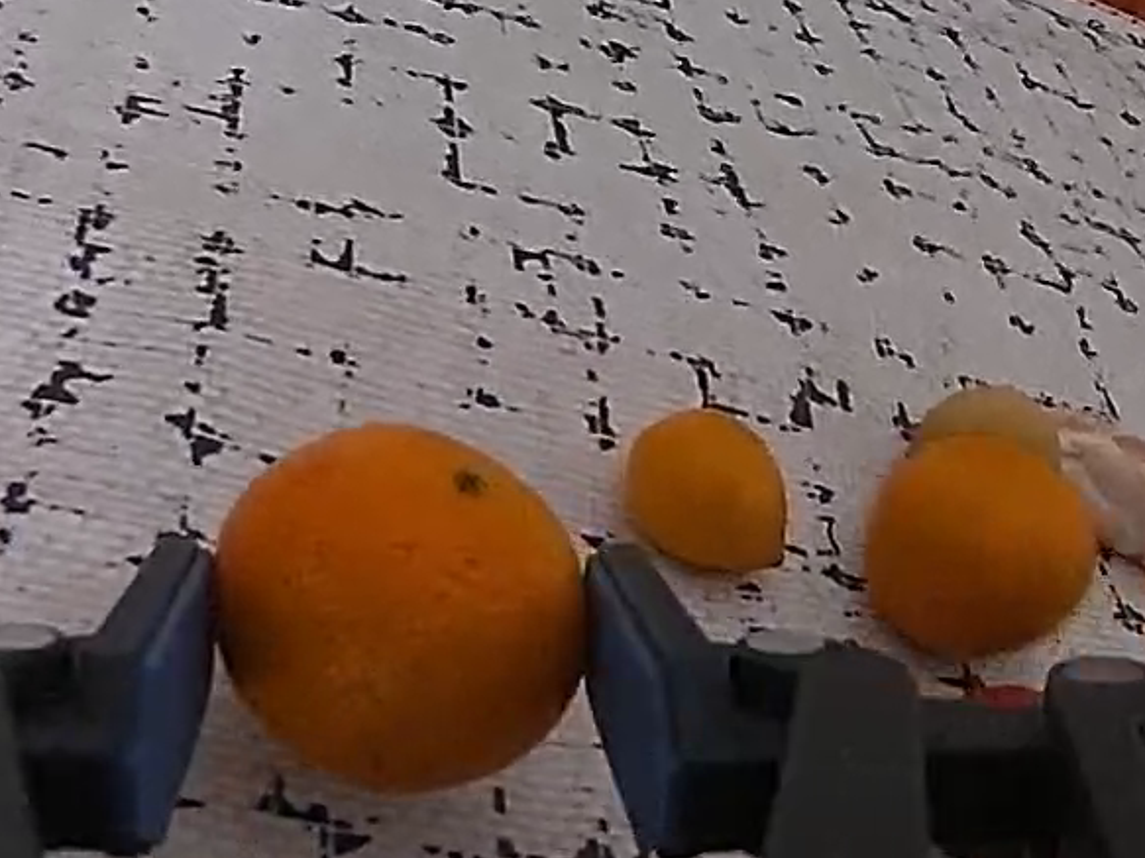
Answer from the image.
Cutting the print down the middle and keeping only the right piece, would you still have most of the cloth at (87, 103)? No.
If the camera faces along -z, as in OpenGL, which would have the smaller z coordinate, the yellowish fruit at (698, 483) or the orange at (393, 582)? The yellowish fruit.
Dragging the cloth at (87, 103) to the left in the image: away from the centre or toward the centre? Away from the centre.
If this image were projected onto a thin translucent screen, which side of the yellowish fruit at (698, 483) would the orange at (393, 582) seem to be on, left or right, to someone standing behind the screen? Right.
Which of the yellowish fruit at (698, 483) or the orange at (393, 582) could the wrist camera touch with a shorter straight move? The orange.
